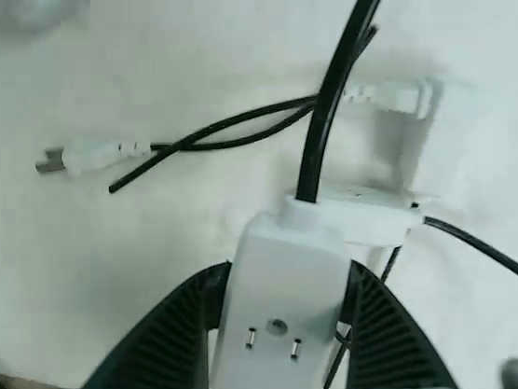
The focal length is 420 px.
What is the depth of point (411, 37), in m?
0.194
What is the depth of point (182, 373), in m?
0.090
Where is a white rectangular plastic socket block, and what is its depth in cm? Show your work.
Pixel: (291, 265)
Edges: (226, 290), (338, 317)
Size in pixels = sqrt((338 - 226)^2 + (317 - 290)^2) = 115 px
Physical size ≈ 3.3 cm
Depth = focal length * physical size / size in pixels = 420 * 3.3 / 115 = 12.1 cm
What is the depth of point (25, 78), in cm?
21.6
